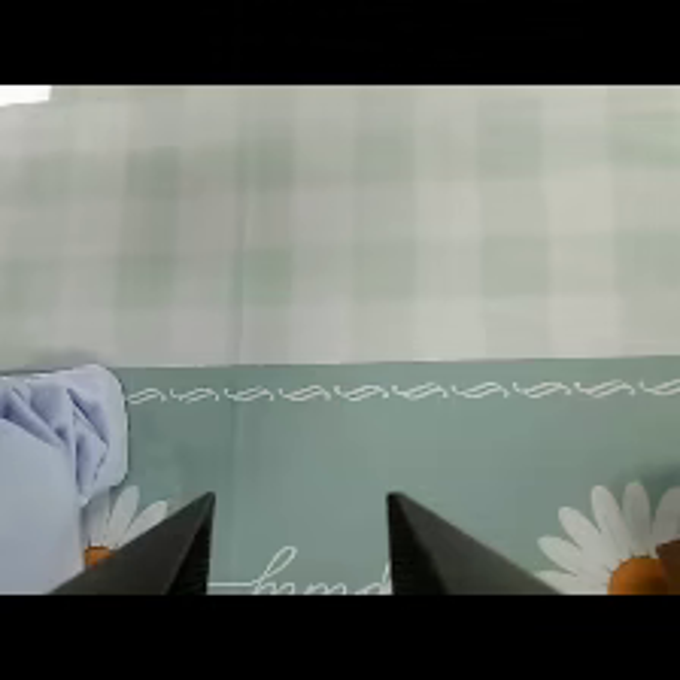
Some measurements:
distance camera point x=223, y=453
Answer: Point x=223, y=453 appears at a camera distance of 434 millimetres.
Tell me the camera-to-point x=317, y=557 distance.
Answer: From the viewpoint of this photo, point x=317, y=557 is 411 millimetres away.
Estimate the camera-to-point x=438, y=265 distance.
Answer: Point x=438, y=265 has a depth from the camera of 435 millimetres.
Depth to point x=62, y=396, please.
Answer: Point x=62, y=396 has a depth from the camera of 420 millimetres.
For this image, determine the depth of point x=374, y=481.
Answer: In this image, the depth of point x=374, y=481 is roughly 415 millimetres.
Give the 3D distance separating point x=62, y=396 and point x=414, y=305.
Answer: In the real scene, point x=62, y=396 and point x=414, y=305 are separated by 222 millimetres, point to point.
